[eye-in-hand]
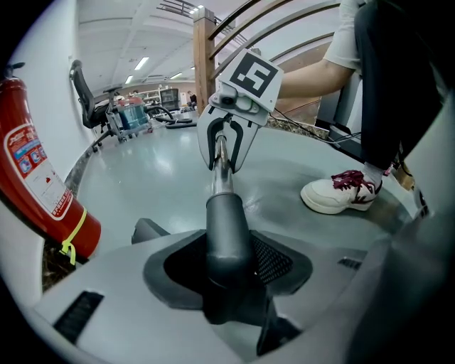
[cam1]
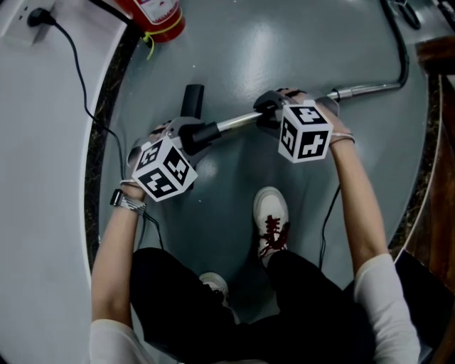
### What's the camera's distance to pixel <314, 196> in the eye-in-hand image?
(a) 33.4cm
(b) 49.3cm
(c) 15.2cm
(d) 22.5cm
d

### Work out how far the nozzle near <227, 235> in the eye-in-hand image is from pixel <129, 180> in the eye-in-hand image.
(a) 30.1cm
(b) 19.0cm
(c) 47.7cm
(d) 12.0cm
c

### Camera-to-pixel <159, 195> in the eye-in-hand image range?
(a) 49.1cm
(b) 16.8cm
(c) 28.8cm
c

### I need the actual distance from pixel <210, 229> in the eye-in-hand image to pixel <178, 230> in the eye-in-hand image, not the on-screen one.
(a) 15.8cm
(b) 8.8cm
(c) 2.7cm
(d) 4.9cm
a

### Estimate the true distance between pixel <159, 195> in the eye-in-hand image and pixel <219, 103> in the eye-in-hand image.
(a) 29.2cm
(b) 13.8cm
a

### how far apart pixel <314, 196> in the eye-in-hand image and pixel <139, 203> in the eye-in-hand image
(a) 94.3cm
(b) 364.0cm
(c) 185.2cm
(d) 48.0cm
d

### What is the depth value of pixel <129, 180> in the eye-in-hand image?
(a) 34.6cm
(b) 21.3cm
a

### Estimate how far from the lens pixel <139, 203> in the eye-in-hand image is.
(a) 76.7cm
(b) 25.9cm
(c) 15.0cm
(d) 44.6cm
b

